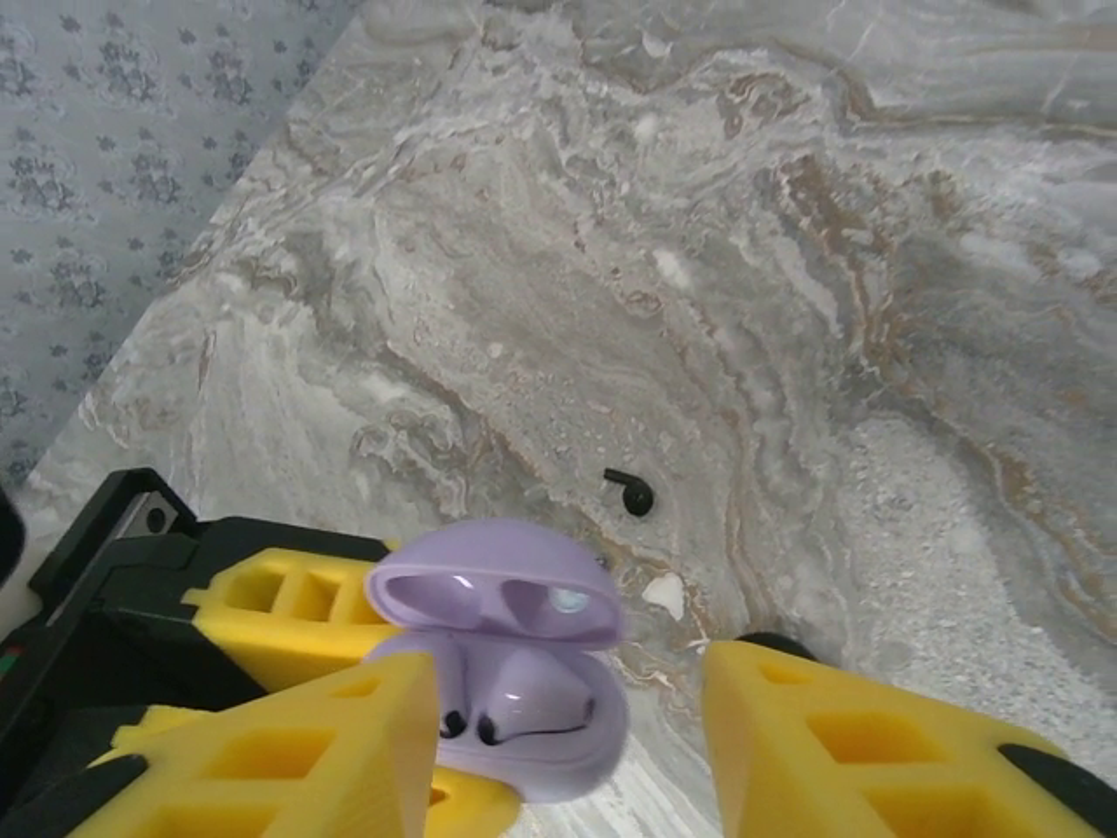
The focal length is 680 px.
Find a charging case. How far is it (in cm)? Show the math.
Location: (510, 603)
Edges: (488, 518), (502, 780)
Span in the image = √((502 - 488)² + (780 - 518)²) = 262 px
Real span ≈ 4.3 cm
Depth = focal length × real span / span in the image = 680 × 4.3 / 262 = 11.2 cm
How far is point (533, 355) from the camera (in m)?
0.40
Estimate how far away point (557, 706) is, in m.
0.11
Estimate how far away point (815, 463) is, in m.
0.31
